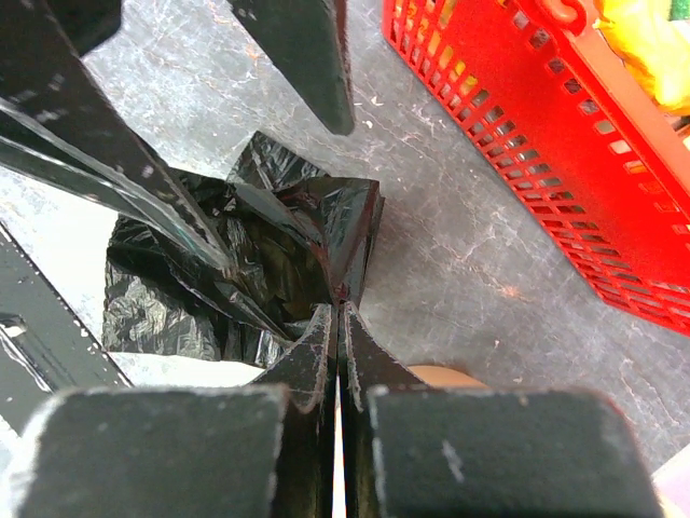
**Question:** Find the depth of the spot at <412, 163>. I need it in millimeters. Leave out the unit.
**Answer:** 439

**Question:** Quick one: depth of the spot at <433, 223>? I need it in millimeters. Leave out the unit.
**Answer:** 443

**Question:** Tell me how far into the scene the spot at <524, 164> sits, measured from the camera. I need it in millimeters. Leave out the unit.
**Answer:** 367

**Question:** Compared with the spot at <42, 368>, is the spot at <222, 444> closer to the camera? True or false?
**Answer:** True.

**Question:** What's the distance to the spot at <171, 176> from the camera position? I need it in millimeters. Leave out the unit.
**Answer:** 117

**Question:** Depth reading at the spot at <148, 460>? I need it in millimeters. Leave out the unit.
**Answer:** 31

